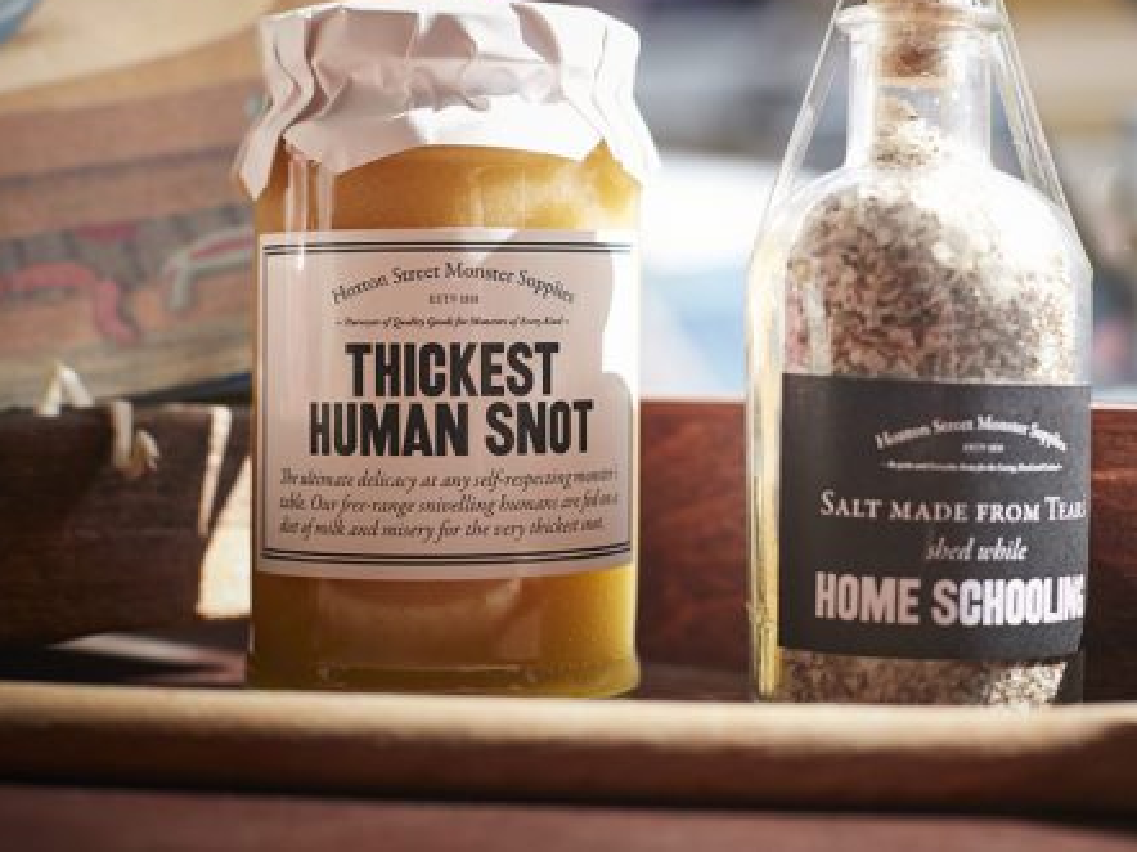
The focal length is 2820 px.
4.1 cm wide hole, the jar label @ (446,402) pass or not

no

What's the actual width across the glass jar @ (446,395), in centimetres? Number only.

7.3

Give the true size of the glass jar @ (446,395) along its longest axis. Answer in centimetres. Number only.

13.1

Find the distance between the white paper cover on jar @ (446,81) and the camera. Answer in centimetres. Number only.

54.6

